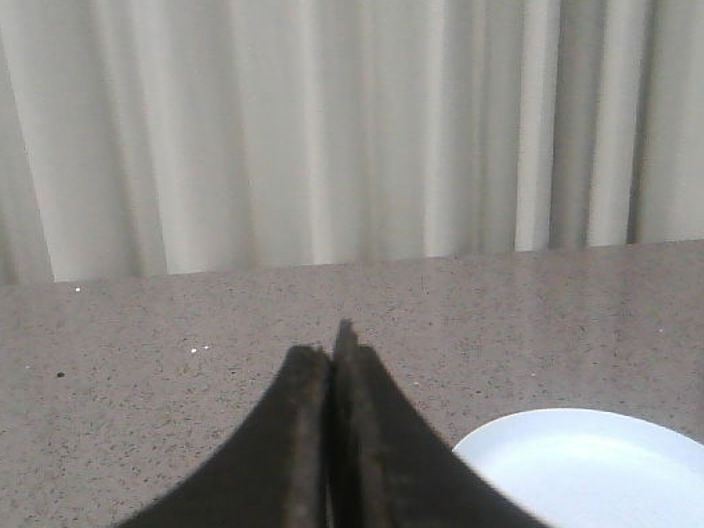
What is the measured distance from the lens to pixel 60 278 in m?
0.758

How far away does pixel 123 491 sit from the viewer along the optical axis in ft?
1.429

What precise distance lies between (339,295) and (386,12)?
0.988ft

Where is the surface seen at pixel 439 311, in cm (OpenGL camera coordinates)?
(8.5, -4.6, -64.4)

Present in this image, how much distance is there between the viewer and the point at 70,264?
29.79 inches

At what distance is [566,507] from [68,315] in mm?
517

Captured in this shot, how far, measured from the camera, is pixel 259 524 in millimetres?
65

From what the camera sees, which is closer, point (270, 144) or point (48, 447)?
point (48, 447)

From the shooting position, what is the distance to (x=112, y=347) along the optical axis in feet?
2.019

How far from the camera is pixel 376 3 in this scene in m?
0.682

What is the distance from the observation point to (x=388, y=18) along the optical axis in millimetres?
685

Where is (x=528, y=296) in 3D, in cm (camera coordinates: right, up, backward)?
(17.7, -3.2, -66.2)

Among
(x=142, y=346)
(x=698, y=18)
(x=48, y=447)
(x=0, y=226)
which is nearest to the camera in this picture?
(x=48, y=447)

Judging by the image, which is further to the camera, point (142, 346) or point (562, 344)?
point (142, 346)

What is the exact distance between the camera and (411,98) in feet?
2.342

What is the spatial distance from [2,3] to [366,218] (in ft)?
1.447

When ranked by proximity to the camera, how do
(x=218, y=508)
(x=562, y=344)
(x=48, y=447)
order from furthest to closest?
(x=562, y=344) → (x=48, y=447) → (x=218, y=508)

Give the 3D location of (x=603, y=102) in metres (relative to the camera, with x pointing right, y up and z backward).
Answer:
(0.275, 0.178, -0.723)

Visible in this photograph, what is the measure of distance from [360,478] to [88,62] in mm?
715

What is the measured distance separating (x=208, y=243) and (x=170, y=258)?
0.050 meters

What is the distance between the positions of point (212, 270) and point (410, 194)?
0.249 meters

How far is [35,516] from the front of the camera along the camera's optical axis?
0.420m

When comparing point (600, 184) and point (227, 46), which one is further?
point (600, 184)
